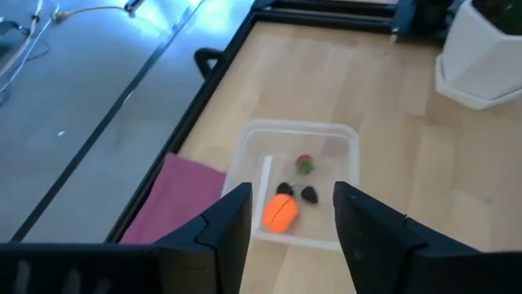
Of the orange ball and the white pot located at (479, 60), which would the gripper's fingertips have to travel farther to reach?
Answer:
white pot
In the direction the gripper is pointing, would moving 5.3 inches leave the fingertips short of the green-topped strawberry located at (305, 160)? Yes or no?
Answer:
yes
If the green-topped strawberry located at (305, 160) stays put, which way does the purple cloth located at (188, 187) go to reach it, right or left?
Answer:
right
